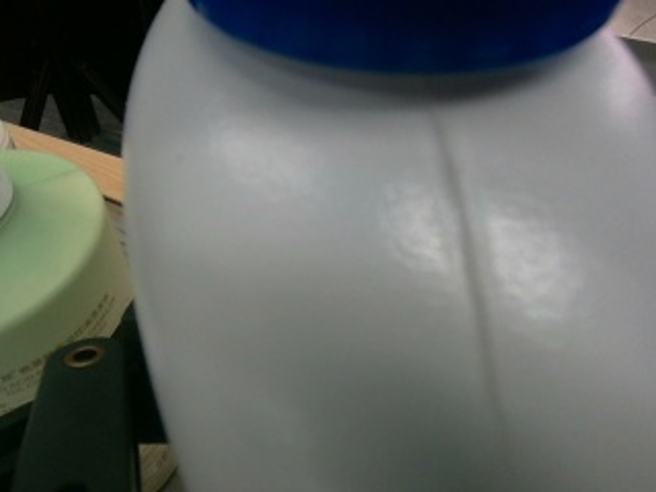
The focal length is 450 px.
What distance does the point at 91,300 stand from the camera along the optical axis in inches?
4.89

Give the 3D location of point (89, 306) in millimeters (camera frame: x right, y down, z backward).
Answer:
(-70, 18, -124)

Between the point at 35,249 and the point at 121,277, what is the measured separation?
27 millimetres

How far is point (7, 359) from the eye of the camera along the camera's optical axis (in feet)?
0.355

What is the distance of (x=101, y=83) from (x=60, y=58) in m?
0.112

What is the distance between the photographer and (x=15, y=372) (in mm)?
113

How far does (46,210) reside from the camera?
4.71 inches

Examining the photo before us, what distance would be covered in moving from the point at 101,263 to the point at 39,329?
0.081 ft

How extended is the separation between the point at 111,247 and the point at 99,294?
0.016 m

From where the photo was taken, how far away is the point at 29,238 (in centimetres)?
11.3

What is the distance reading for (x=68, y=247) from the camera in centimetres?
11.7

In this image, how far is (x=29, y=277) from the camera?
0.109 metres

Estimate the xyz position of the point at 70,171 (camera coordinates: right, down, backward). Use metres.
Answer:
(-0.082, -0.024, -0.134)

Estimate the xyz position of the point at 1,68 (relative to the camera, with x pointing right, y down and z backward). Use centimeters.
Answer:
(-86.1, -46.9, -108.6)

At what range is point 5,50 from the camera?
1062 millimetres

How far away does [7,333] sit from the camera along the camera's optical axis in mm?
104
